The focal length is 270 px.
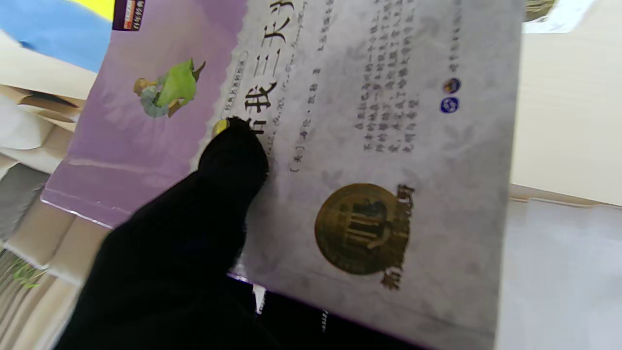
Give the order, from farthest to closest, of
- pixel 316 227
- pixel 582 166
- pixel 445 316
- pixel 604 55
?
pixel 582 166, pixel 604 55, pixel 316 227, pixel 445 316

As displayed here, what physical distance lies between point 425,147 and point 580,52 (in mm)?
250

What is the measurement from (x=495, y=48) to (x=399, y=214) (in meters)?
0.052

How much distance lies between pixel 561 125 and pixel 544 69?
97 mm

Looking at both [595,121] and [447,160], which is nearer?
[447,160]

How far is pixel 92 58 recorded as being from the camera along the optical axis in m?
0.369

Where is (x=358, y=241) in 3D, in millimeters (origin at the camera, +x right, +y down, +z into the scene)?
(18, 18, 79)

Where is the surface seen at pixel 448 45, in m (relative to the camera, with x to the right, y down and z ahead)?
(0.044, -0.040, 0.078)

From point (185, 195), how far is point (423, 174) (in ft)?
0.210

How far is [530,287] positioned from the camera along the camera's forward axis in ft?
1.441

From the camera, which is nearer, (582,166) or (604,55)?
(604,55)

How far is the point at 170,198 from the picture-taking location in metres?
0.069

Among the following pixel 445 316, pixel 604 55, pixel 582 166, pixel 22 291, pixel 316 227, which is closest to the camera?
pixel 445 316

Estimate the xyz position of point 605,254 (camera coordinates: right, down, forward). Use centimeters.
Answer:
(51.7, 12.5, 43.5)

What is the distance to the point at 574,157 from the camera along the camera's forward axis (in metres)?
0.324

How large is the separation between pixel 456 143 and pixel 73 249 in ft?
2.341

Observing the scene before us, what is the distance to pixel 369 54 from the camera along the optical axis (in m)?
0.093

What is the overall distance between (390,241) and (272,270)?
4.1cm

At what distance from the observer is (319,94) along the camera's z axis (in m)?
0.101

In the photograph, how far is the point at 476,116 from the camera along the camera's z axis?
0.068 meters

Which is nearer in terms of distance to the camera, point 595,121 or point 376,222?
point 376,222

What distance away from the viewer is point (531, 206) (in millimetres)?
488

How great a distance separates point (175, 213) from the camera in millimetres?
65
